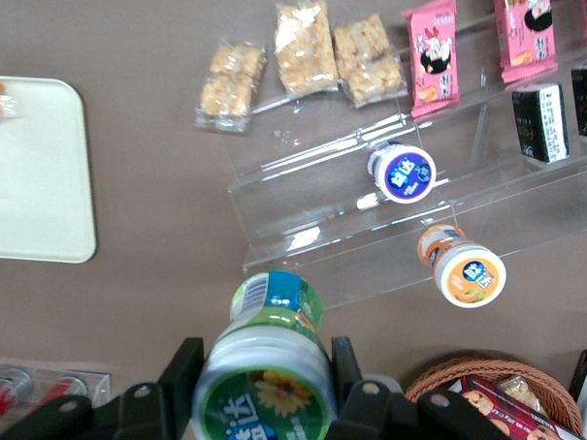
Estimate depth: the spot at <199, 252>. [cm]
56.7 cm
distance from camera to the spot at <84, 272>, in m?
0.585 m
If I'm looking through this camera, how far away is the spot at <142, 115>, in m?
0.518 m
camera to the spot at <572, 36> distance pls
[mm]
463 mm
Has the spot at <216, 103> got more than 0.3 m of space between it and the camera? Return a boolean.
true
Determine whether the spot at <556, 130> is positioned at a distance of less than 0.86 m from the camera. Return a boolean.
true
